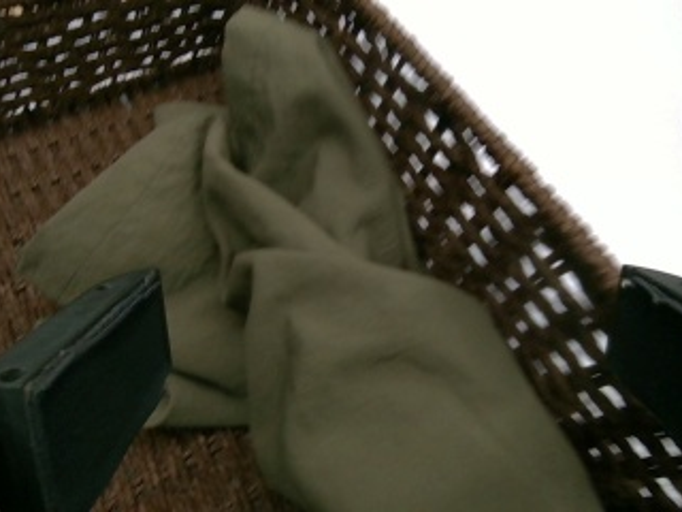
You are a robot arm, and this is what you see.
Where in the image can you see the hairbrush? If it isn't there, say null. null
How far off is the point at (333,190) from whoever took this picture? 16.2 centimetres
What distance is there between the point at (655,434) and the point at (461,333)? 5.1 centimetres
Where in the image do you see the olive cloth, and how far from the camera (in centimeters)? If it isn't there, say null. (356,353), 13.2 centimetres
